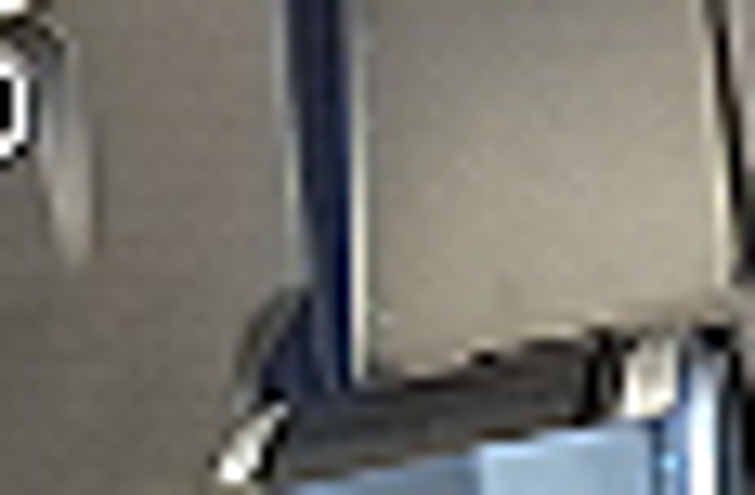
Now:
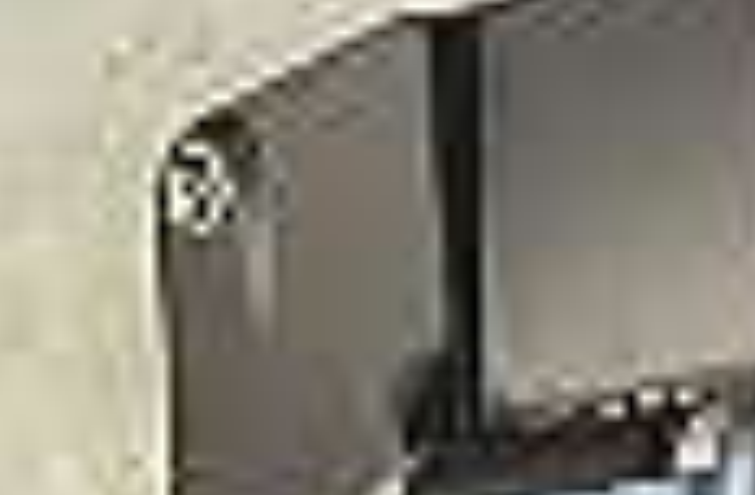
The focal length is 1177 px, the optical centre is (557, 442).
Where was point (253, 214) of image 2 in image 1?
[60, 135]
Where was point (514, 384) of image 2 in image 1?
[389, 335]
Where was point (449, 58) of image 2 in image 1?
out of view
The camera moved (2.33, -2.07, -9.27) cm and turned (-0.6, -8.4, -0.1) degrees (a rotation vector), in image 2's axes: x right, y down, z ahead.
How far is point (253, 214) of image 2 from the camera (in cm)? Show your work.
Match in image 1: (60, 135)
Lens distortion: small
Without the rotation = (60, 135) rotated by (0.6, 8.4, 0.1) degrees = (252, 136)
Shift in y = 136 - 214 = -78 px
Pixels from centre = 136 - 442 = -306 px
Depth = (focal length * move down - pixels from centre * move ahead) / shift = (1177 * (-2.07) - (-306) * (-9.27)) / (-78) = (-2436.39 - 2836.62) / (-78) = -5273.01 / (-78) = 67.6 cm
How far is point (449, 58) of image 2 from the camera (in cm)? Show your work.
Match in image 1: out of view, so can't triangulate
Depth by eye: about 63.3 cm
